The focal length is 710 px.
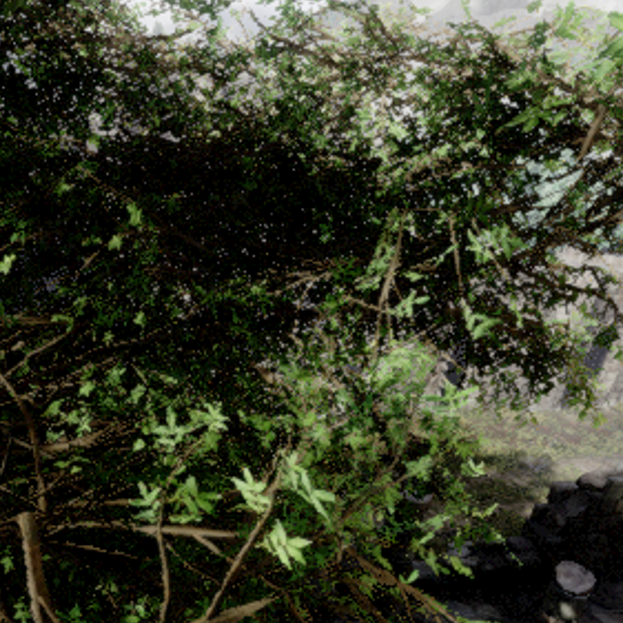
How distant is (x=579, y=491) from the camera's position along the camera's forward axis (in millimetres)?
14973

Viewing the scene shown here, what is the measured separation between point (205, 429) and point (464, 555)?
12972 millimetres

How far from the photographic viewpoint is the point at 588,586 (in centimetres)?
1121

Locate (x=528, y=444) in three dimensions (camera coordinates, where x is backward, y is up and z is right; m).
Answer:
(-26.06, -4.94, 7.53)

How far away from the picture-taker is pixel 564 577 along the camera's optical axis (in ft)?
37.2

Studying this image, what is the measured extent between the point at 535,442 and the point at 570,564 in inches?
634

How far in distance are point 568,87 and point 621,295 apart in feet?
98.3

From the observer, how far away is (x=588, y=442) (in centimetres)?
2767

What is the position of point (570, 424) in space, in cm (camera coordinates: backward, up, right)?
(-2947, -475, 1008)

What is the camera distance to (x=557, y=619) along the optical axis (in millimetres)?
11329

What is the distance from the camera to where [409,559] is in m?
9.42

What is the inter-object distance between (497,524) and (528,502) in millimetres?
2180

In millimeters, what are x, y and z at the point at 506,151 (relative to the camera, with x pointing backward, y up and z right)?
(-3862, 769, 950)

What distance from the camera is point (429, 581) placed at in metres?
13.7

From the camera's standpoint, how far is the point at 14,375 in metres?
3.65

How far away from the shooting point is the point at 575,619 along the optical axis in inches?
446
